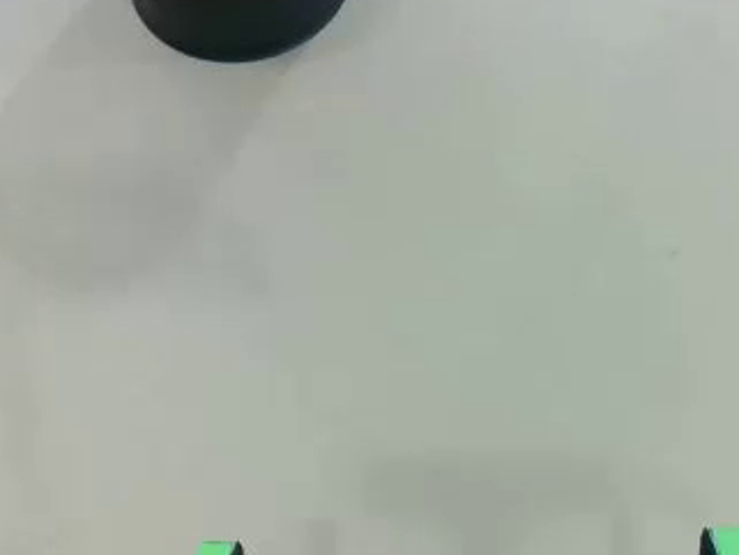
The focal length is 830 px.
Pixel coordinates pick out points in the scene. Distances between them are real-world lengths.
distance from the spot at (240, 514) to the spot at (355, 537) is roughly 1.5 inches
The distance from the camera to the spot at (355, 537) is 10.1 inches.
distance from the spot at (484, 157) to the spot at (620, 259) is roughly 2.3 inches
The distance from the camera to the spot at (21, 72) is 11.0 inches.
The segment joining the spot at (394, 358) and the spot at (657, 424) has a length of 3.6 inches.
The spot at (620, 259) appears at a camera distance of 10.9 inches.
